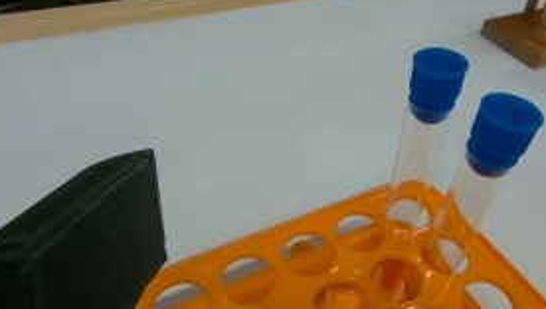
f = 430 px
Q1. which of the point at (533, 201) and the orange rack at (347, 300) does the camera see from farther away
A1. the point at (533, 201)

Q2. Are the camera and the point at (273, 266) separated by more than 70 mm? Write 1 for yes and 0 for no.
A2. 1

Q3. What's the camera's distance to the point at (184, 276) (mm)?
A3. 147 mm

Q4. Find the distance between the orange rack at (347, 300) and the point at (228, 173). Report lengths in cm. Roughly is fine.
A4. 12 cm

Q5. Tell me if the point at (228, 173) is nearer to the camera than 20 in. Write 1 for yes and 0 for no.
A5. 1

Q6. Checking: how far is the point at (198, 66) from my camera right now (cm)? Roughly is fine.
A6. 33 cm

